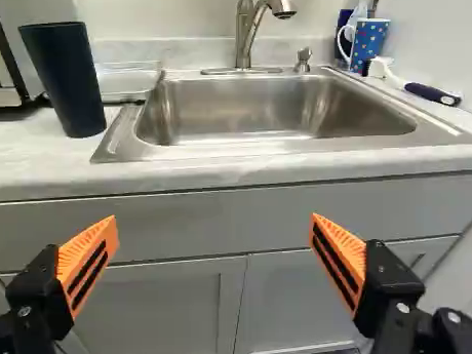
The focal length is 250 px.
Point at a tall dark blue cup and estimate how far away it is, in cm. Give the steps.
Position in the image: (68, 80)
Opposite edges: (51, 22), (76, 137)
Size in pixels = √((76 - 51)² + (137 - 22)²) = 118 px
Actual size ≈ 17.0 cm
Distance from the camera = focal length · actual size / size in pixels = 250 · 17.0 / 118 = 36.0 cm
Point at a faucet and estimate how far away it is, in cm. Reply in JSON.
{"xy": [249, 25], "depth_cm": 65.3}
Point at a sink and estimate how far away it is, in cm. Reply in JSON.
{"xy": [273, 113], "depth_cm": 78.4}
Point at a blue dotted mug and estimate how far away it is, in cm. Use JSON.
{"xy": [368, 39], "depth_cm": 69.0}
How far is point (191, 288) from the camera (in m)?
0.480
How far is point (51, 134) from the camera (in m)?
0.427
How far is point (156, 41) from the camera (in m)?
0.778
